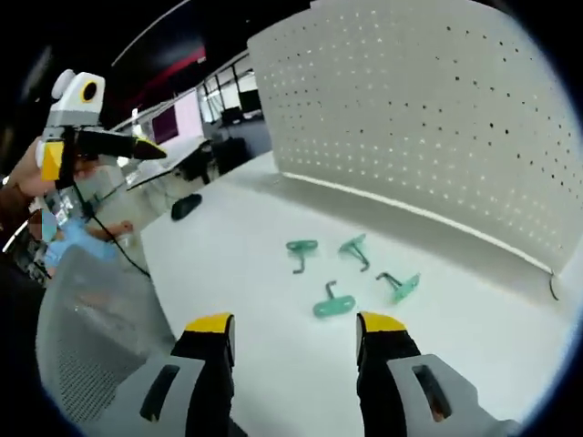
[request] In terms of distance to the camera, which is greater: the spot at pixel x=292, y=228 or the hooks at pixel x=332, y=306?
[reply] the spot at pixel x=292, y=228
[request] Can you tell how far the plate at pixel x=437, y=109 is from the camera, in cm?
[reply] about 16.7 centimeters
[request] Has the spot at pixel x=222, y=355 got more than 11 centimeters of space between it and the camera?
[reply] no
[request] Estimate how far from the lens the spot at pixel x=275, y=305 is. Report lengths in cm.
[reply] about 21.2 centimeters
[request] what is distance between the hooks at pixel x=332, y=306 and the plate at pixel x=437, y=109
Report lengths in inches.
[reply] about 11.1 inches
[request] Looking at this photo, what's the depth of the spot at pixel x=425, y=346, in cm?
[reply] about 13.1 centimeters
